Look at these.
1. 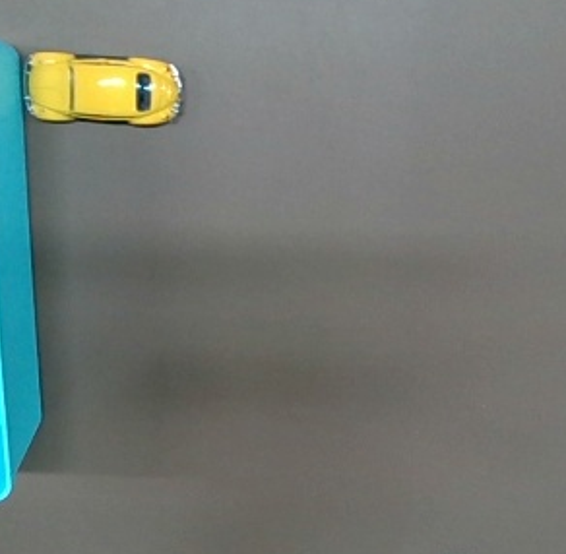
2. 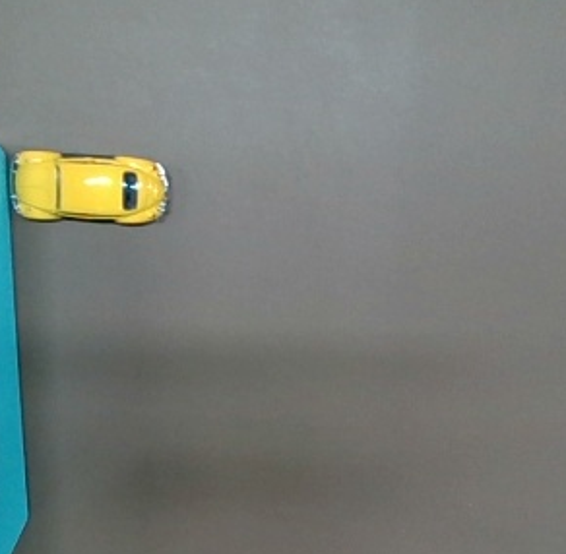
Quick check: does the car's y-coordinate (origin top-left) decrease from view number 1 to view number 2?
no
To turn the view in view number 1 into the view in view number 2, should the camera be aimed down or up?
up
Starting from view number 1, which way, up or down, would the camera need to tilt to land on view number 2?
up
